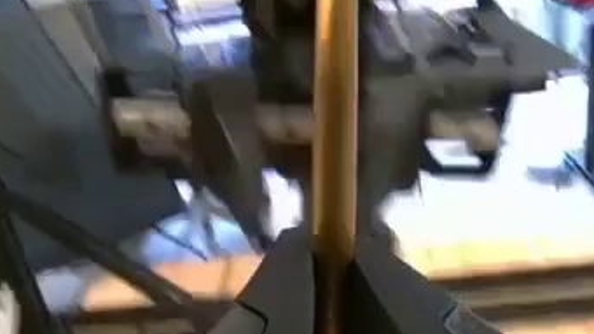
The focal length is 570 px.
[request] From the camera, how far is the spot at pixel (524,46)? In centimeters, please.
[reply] Roughly 100.8 centimeters.
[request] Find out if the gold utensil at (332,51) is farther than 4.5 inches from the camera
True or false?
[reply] False.
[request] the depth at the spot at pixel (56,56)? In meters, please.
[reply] Roughly 2.021 meters.
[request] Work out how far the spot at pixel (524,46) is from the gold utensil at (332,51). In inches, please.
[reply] Roughly 40.1 inches.
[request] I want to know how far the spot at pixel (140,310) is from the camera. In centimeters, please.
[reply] Roughly 68.6 centimeters.
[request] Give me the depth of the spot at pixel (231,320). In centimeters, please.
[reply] Roughly 6.9 centimeters.
